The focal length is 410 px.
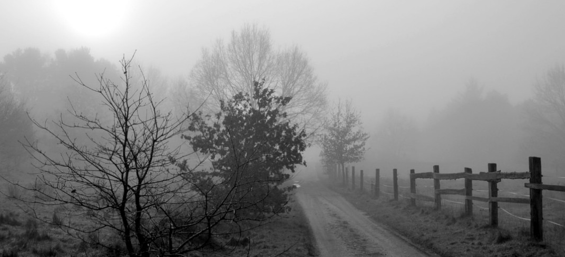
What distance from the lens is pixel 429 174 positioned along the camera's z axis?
16.7m

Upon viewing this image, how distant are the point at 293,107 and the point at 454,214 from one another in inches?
859

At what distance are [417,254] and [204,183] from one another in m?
6.41

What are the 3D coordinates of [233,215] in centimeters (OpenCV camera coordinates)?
(-58, 105, 491)

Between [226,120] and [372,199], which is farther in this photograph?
[372,199]

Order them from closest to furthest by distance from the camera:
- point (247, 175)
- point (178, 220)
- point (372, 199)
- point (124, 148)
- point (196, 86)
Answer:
point (124, 148)
point (178, 220)
point (247, 175)
point (372, 199)
point (196, 86)

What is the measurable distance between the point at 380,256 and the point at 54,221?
24.4 feet

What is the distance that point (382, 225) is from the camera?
14568 mm

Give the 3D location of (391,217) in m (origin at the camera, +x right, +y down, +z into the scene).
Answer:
(4.27, 3.46, 15.87)

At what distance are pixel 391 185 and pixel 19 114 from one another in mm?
29480

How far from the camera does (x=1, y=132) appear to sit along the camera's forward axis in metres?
30.1

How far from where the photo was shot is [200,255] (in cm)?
896

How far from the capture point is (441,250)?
9.83 meters

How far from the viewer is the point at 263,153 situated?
13.9 m

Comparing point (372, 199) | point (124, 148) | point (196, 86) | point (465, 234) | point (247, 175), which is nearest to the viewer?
point (124, 148)

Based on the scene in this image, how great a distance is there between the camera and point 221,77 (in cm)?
3261

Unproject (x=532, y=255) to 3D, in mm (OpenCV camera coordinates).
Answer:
(4947, 2522, 8017)

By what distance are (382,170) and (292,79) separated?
3820 centimetres

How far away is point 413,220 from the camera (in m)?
14.4

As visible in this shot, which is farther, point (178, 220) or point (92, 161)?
point (178, 220)

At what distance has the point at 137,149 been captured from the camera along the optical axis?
4.61m

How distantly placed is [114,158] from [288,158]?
32.4 feet

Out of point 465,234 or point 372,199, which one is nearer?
point 465,234
